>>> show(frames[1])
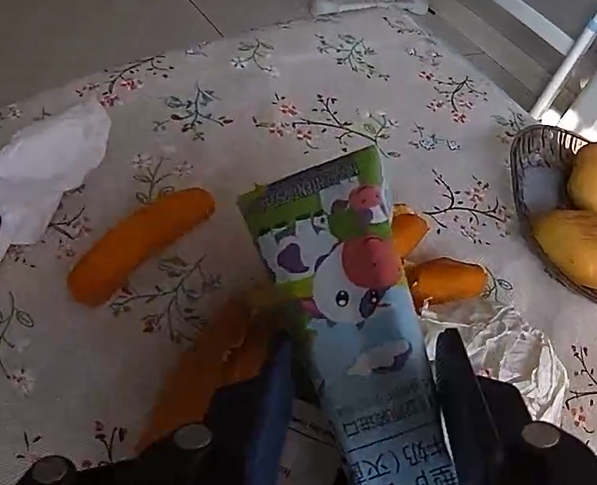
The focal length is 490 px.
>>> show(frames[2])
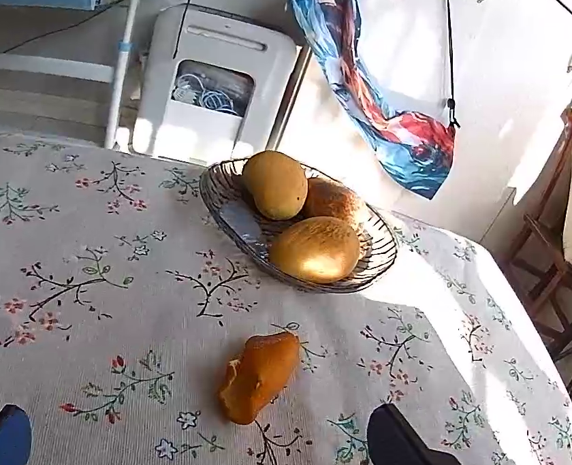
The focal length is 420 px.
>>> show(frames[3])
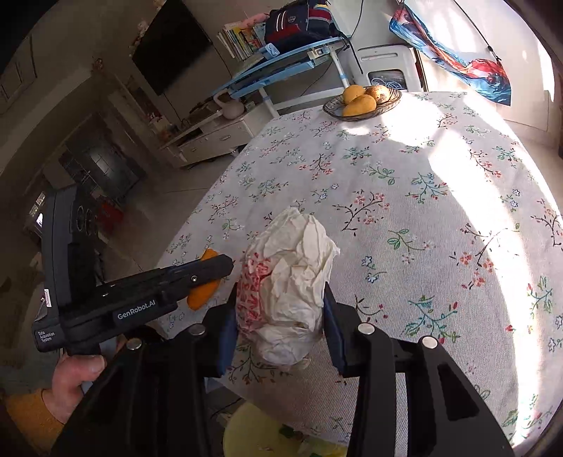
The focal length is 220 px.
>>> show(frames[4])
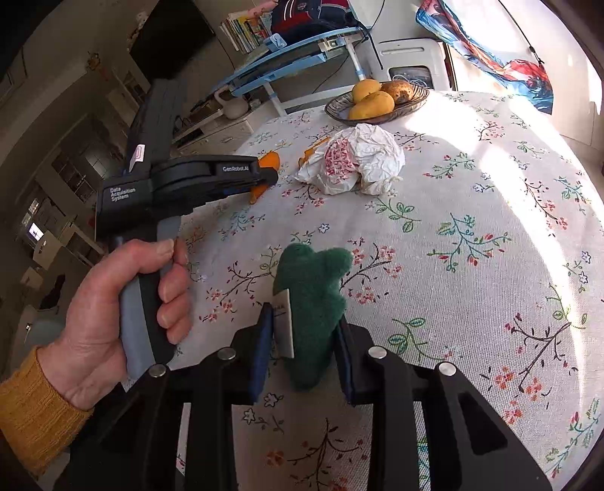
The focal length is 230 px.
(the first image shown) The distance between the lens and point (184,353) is 0.173 m.
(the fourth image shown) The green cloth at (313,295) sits 0.104 m from the camera.
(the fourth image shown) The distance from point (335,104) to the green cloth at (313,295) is 0.322 m.
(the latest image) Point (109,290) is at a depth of 0.098 m.
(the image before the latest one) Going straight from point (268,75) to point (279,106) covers 0.441 m.
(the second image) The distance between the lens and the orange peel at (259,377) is 0.177 m.
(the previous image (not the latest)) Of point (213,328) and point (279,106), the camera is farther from point (279,106).
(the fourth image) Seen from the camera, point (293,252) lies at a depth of 0.119 m.
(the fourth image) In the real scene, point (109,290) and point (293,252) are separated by 0.111 m, point to point.
